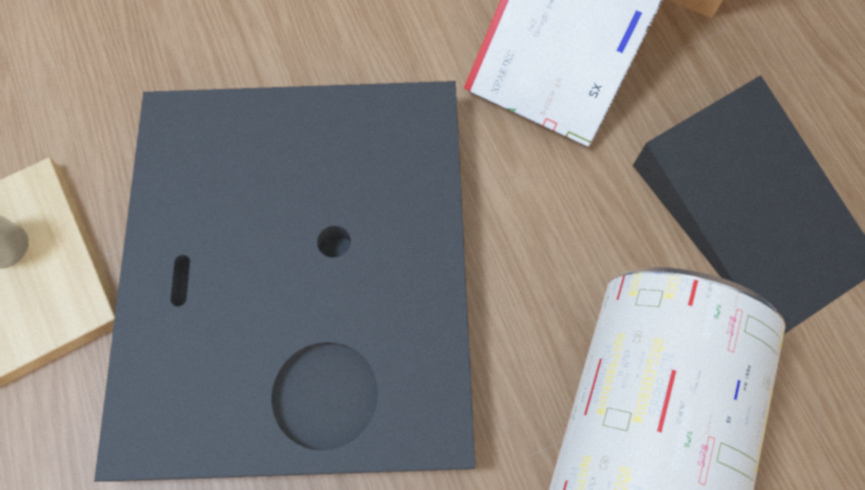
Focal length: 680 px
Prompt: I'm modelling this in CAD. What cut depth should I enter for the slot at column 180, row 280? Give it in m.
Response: about 0.011 metres

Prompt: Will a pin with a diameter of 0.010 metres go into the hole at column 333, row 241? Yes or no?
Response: yes

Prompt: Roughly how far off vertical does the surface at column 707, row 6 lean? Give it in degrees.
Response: about 0°

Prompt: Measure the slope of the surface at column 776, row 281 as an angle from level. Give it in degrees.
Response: about 13°

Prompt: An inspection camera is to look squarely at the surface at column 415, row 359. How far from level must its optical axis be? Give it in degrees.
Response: about 90°

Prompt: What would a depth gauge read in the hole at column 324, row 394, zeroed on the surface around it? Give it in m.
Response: about 0.007 metres

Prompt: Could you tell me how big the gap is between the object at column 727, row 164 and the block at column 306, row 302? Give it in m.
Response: about 0.093 metres

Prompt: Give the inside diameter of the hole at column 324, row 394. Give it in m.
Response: about 0.048 metres

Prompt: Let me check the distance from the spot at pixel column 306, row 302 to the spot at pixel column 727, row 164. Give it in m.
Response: about 0.220 metres

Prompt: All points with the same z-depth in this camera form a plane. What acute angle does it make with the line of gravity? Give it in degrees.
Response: about 71°

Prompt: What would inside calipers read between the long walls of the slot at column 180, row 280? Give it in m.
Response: about 0.008 metres

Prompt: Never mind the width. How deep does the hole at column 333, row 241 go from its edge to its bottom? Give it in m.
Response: about 0.017 metres

